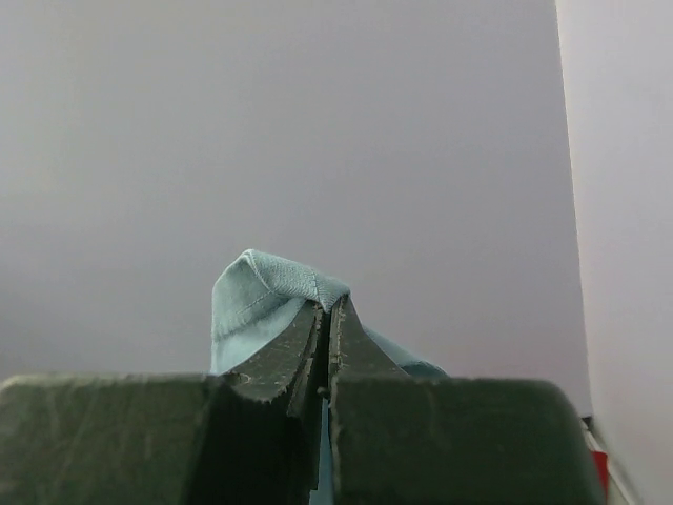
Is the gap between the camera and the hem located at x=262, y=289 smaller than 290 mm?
Yes
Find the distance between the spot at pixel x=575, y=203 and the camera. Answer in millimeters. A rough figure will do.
It's roughly 649 mm from the lens.
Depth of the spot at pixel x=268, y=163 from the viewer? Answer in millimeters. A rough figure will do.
Looks like 655 mm.
